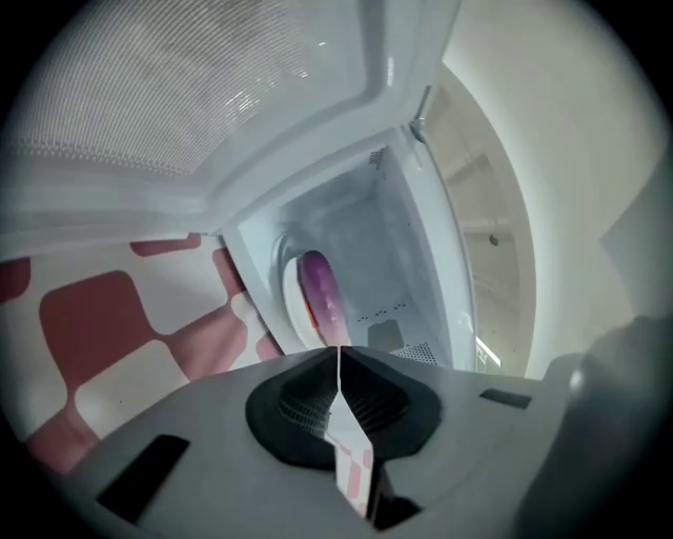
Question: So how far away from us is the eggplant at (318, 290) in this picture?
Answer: The camera is separated from the eggplant at (318, 290) by 201 mm.

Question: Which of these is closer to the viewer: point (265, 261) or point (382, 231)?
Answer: In the comparison between point (265, 261) and point (382, 231), the closer to the camera is point (265, 261).

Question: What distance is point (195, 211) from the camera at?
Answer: From the viewpoint of this photo, point (195, 211) is 104 mm away.

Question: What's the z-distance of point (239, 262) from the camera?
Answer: In camera coordinates, point (239, 262) has a depth of 165 mm.

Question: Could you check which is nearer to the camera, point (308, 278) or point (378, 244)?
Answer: In the depth comparison of point (308, 278) and point (378, 244), the closer one is point (308, 278).

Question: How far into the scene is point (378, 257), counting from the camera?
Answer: Point (378, 257) appears at a camera distance of 391 mm.

